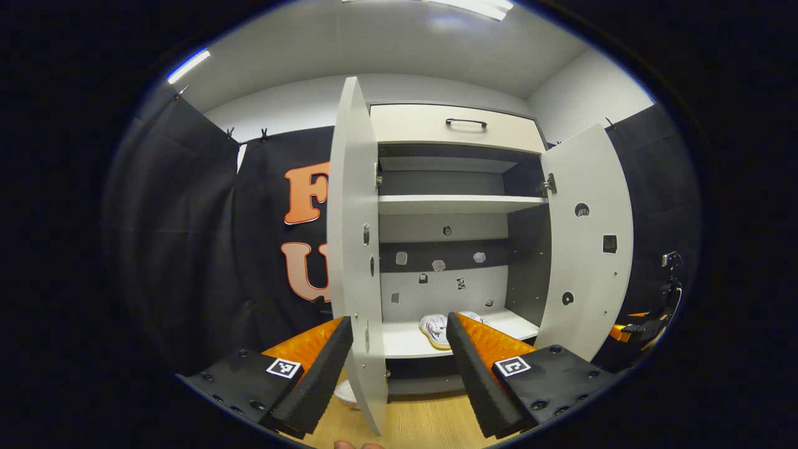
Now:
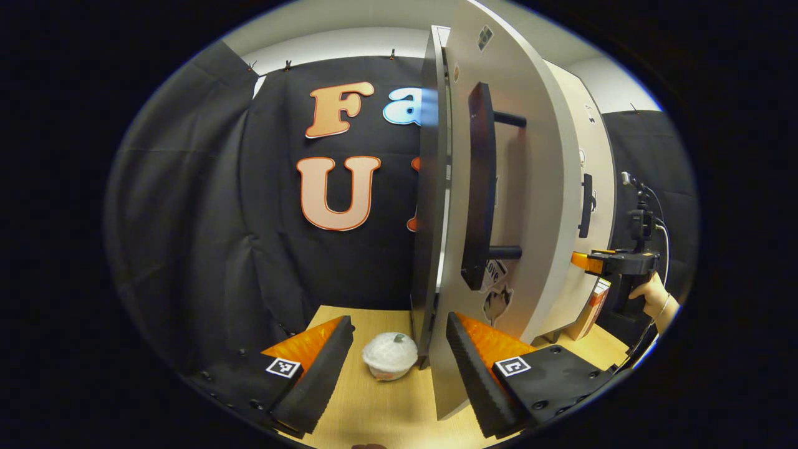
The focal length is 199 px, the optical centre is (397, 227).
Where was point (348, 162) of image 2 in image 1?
[321, 248]
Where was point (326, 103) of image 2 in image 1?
[299, 187]
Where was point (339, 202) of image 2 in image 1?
[318, 280]
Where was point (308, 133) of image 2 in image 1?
[286, 220]
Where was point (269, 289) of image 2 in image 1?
[268, 342]
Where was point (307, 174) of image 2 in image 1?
[290, 256]
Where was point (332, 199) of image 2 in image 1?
[312, 278]
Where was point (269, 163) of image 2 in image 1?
[259, 241]
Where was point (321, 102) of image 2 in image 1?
[294, 186]
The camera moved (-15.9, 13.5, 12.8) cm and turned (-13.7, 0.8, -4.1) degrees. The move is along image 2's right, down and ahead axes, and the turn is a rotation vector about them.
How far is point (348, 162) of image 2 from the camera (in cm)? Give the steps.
Match in image 1: (321, 248)
Lens distortion: too large to triangulate
Depth by eye ≈ 65.8 cm
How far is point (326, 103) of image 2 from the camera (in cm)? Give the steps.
Match in image 1: (299, 187)
Lens distortion: too large to triangulate
Depth by eye ≈ 63.6 cm
